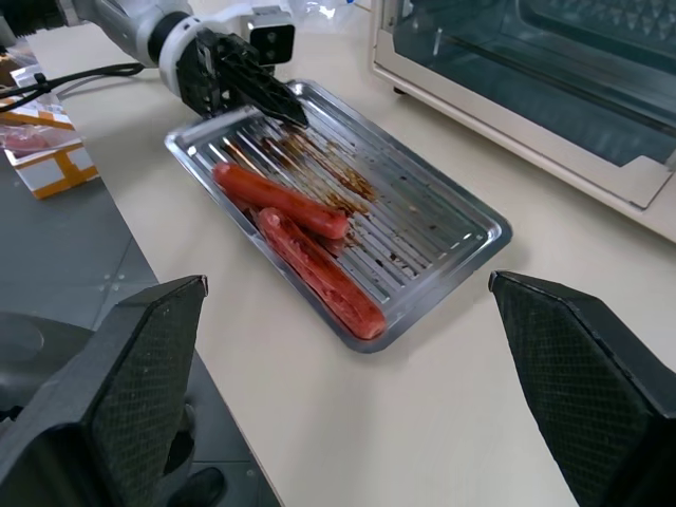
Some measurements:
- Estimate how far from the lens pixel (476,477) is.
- approximately 0.201 m
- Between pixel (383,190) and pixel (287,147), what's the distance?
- approximately 0.092 m
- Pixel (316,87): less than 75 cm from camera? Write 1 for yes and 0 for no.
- 1
